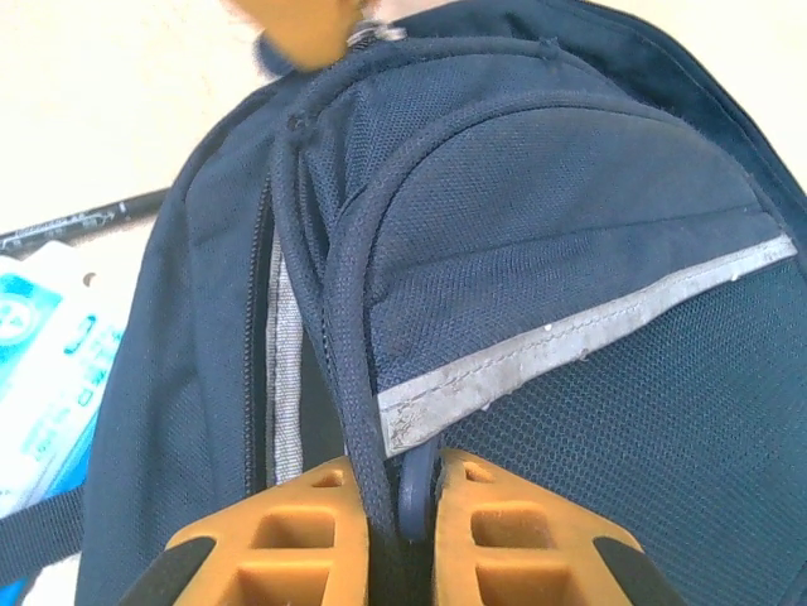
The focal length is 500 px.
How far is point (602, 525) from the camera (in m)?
0.066
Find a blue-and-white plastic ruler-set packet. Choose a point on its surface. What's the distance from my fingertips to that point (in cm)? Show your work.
Where the fingertips would meet: pixel (404, 479), depth ≈ 9.4 cm
Blue-and-white plastic ruler-set packet: pixel (59, 328), depth ≈ 21.4 cm
Forward = object depth − fingertip depth = 21.4 − 9.4 = 12.0 cm
Right of the fingertips ≈ -14.9 cm
Down from the fingertips ≈ -2.1 cm
Straight-line distance = √(forward² + right² + down²) = √(12.0² + (-14.9)² + (-2.1)²) = 19.2 cm
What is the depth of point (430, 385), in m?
0.078
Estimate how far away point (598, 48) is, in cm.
21.2
